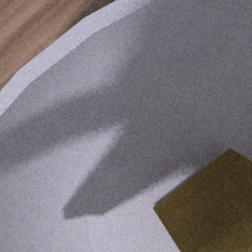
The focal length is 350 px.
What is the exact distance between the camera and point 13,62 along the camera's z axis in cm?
11.5

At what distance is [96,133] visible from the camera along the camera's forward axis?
11.9 centimetres

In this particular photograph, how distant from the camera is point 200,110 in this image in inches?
5.08

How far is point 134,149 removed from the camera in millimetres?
129
